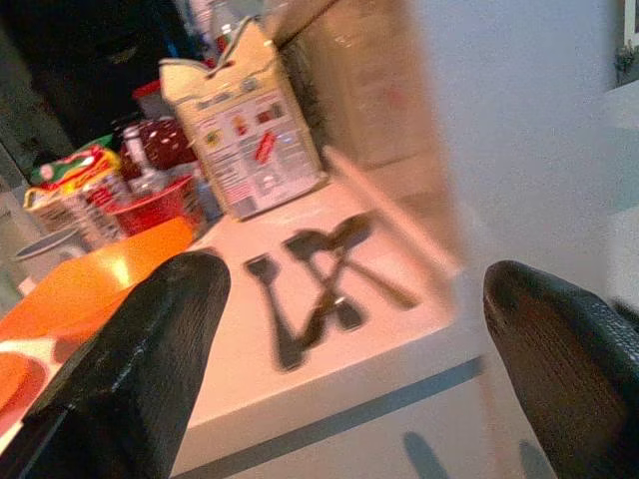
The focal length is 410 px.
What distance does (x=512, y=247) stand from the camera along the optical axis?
0.203 meters

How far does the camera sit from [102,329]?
2.67 inches

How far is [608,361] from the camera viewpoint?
0.207 ft

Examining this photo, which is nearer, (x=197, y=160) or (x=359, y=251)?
(x=359, y=251)

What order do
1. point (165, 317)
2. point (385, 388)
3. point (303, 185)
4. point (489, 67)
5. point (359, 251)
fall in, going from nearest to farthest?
point (165, 317)
point (489, 67)
point (385, 388)
point (359, 251)
point (303, 185)

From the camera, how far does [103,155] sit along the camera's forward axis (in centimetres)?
62.6

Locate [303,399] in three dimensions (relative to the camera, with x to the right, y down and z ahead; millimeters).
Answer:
(-13, 95, 235)

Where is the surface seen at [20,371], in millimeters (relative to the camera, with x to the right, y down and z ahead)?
(-259, 117, 345)

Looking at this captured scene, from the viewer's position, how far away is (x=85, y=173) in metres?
0.616

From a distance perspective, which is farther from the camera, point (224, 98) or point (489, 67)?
point (224, 98)

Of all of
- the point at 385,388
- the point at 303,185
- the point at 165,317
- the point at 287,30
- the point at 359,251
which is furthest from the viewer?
the point at 303,185

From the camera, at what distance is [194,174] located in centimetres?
59.1

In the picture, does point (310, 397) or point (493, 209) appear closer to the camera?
point (493, 209)

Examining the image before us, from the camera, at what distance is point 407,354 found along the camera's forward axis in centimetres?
23.0

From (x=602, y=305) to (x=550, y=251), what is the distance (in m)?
0.150

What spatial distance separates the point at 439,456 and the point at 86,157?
0.641 meters

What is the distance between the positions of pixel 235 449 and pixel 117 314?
20.5cm

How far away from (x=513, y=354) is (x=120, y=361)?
0.261 feet

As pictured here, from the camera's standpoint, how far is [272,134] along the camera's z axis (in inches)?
20.97

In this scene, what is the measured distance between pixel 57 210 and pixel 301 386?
52.8 centimetres

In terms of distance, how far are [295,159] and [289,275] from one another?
239mm

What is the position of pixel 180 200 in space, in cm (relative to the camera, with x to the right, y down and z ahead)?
(-19.2, -4.7, 54.2)

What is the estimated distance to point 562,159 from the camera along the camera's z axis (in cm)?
18.6
